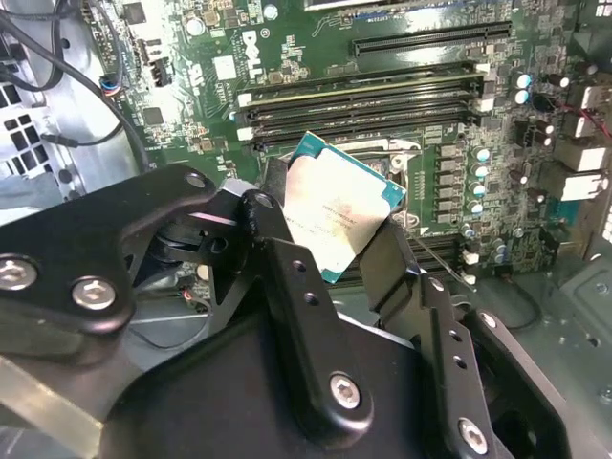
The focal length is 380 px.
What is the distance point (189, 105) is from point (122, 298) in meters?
0.207

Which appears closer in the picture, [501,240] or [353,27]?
[353,27]

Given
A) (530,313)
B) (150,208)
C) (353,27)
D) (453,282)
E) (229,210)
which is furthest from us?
(453,282)

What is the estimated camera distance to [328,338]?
7.1cm

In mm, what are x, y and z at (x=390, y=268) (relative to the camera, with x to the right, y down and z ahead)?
(30, 14, 134)

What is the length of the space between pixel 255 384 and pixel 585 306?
0.844ft

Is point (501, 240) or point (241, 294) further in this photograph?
point (501, 240)

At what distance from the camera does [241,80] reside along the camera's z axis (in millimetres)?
237

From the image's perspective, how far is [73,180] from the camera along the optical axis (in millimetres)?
284

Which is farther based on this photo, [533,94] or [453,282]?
[453,282]

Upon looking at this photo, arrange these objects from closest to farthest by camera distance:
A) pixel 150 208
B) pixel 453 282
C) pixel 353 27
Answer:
pixel 150 208 < pixel 353 27 < pixel 453 282

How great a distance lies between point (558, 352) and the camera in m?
0.246

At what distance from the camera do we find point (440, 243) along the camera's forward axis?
29.6 cm

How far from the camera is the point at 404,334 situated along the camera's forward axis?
107mm

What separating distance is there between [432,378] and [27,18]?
10.59 inches

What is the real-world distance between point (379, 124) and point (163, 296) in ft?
0.778

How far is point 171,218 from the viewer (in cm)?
9.1

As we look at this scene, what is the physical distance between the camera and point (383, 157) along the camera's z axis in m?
0.261

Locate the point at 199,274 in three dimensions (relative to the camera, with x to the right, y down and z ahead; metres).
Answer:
(-0.084, 0.038, 0.303)

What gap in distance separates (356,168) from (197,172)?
2.34 inches

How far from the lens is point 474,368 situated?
8.7cm

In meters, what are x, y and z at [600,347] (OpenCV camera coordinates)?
(0.178, 0.072, 0.225)

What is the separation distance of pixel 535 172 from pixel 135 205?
0.276 m
